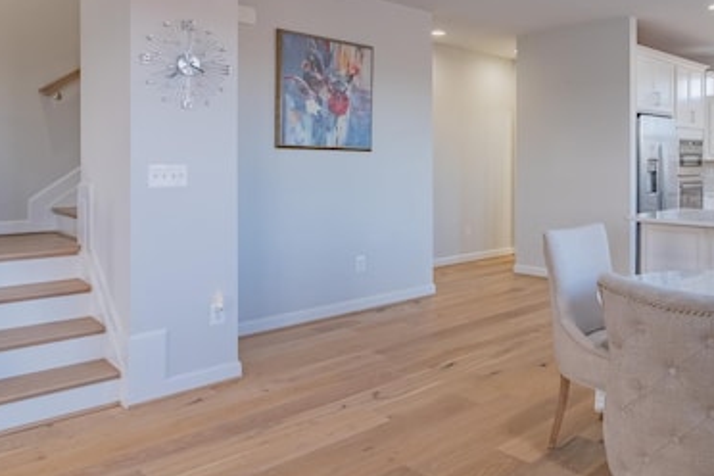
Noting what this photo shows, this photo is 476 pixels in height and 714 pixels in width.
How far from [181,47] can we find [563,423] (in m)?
2.70

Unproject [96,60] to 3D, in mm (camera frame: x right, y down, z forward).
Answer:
(-1458, -1022, 3483)

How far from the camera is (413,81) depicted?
5093mm

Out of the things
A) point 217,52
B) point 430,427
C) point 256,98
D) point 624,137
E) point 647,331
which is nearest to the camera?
point 647,331

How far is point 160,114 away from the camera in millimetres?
3132

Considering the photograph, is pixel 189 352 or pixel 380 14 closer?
pixel 189 352

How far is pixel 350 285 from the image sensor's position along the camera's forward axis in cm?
488

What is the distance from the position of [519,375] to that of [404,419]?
0.86 metres

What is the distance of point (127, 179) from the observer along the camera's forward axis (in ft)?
10.2

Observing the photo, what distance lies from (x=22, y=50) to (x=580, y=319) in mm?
4507

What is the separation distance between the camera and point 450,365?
3.53 metres

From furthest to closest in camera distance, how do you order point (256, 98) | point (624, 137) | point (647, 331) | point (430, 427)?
point (624, 137) → point (256, 98) → point (430, 427) → point (647, 331)

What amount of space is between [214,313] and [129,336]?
438mm

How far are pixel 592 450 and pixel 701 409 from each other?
1345 millimetres

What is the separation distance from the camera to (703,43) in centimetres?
604

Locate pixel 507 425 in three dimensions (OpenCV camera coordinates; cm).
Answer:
(71, 87, 270)

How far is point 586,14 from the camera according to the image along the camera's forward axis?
5.01 metres

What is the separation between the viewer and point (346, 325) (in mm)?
4480

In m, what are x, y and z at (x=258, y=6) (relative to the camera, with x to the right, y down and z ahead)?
(-0.69, -1.65, 4.15)

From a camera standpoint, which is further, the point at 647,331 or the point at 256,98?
the point at 256,98

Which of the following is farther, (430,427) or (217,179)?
(217,179)

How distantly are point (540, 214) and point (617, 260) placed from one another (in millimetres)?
955

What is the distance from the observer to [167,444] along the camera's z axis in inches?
108
